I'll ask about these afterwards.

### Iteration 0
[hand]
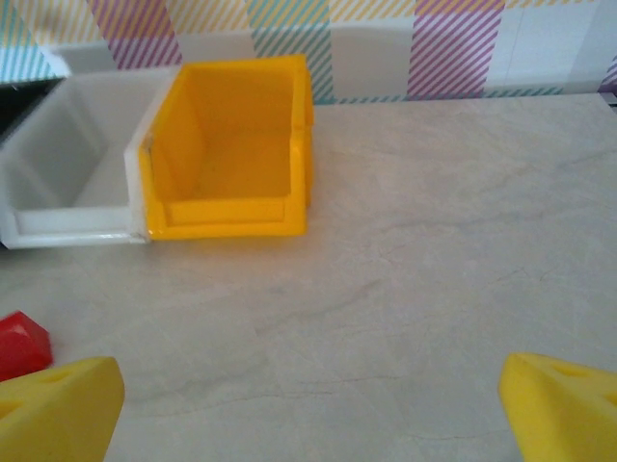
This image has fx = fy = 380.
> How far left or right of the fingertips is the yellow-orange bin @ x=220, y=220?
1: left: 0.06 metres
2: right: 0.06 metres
1
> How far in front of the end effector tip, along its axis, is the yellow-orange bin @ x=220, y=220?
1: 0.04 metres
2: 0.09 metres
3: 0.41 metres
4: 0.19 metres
4

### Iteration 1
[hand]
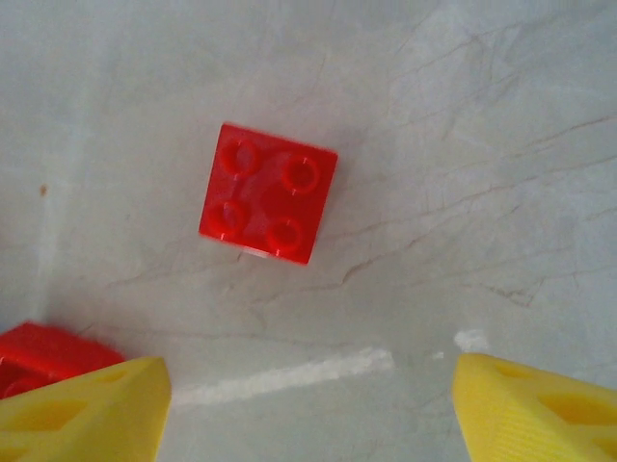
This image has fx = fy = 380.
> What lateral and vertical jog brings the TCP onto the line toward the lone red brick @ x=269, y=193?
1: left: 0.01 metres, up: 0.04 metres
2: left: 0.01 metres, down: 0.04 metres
1

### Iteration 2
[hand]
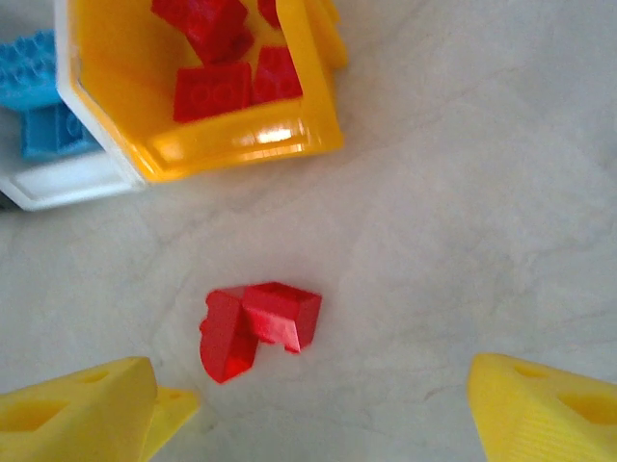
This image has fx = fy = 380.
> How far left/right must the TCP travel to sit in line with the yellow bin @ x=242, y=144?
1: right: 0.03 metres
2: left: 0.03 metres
2
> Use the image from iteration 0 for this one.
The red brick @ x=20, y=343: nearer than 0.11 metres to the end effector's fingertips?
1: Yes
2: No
2
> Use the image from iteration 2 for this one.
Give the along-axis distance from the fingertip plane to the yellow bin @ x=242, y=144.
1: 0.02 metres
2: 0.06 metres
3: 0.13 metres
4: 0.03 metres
3
